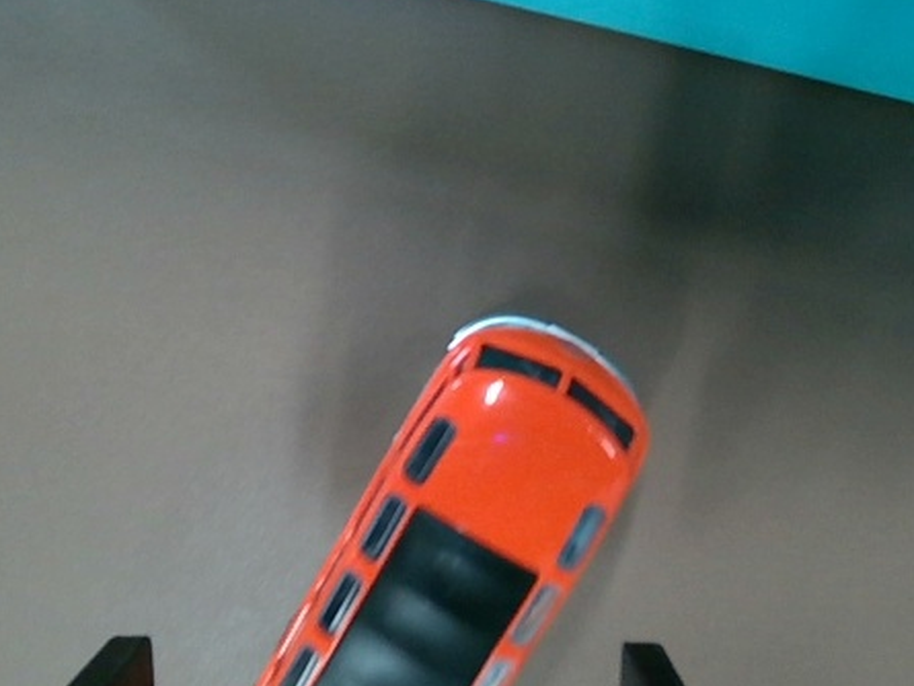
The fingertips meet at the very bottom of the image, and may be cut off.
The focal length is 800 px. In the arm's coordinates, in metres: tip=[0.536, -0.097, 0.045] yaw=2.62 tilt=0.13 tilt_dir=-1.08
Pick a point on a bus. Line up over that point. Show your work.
Bus: pixel (442, 584)
Spot straight below the gripper: (394, 660)
Offset right in the image: about 0.011 m
Offset up in the image: about 0.018 m
Image right, in the arm's axes = (cos(yaw), sin(yaw)) = (cos(2.62), sin(2.62)) = (-0.867, 0.498)
Image up, in the arm's axes = (-sin(yaw), cos(yaw)) = (-0.498, -0.867)
Move = offset right * image right + offset up * image up = 0.011 * (-0.867, 0.498) + 0.018 * (-0.498, -0.867) = (-0.019, -0.010) m
Target = tip + move = (0.536, -0.097) + (-0.019, -0.010) = (0.517, -0.107) m
Distance to move = sqrt((-0.019)^2 + (-0.010)^2) = 0.021 m
Lined up to begin with (within 0.02 m)? 0.021 >= 0.02, so no
